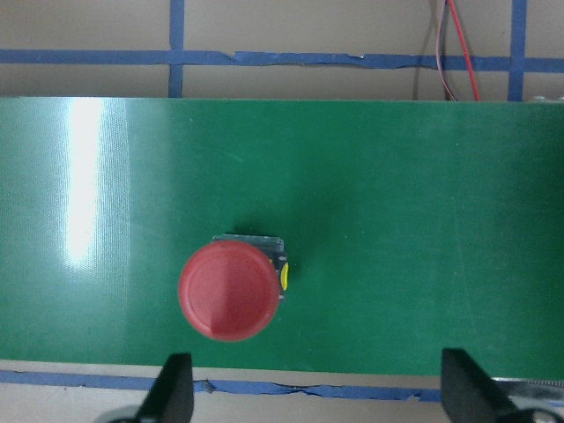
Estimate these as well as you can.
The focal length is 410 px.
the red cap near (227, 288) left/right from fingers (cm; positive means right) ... -3
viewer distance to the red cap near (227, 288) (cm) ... 16
